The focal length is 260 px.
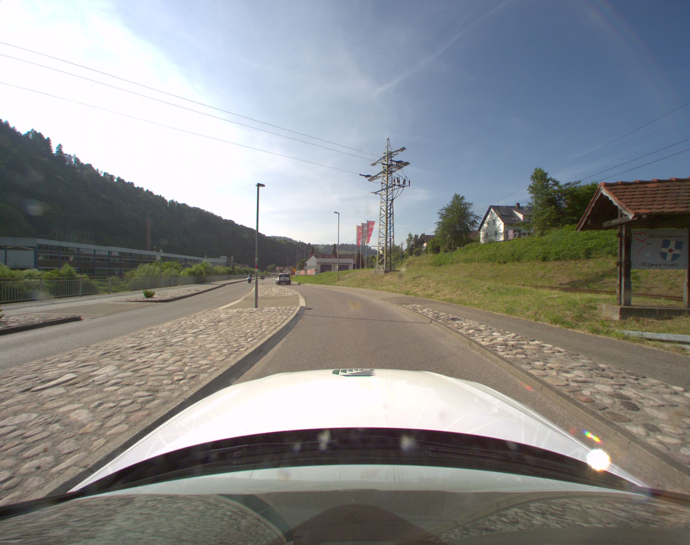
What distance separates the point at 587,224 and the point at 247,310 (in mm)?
10444

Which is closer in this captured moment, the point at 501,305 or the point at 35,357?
the point at 35,357

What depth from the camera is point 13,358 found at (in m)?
4.85

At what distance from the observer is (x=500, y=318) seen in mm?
7478

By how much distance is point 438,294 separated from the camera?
43.5ft

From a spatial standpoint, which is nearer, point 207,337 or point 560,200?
point 207,337

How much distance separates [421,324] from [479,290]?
618 centimetres

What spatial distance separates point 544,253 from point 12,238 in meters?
110

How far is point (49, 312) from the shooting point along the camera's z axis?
10168mm

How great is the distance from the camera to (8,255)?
63347mm

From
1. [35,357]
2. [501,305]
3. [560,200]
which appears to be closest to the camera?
[35,357]

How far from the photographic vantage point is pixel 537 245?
30438 mm

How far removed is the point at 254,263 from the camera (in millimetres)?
9934

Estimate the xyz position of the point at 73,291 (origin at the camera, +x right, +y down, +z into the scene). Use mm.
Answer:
(-16478, 1204, 15410)

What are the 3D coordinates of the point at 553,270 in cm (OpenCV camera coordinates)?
(1914, -5, 2422)

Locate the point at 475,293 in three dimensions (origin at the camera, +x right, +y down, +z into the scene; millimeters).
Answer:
(5569, 1002, 11431)

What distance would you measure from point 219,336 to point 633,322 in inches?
348

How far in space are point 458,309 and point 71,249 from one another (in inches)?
4288

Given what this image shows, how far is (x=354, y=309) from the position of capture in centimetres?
1029

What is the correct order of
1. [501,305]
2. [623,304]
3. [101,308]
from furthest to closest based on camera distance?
1. [101,308]
2. [501,305]
3. [623,304]

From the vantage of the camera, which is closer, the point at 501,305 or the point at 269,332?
the point at 269,332

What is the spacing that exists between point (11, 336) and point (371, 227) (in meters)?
33.3

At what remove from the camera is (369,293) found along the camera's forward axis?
17.0 metres
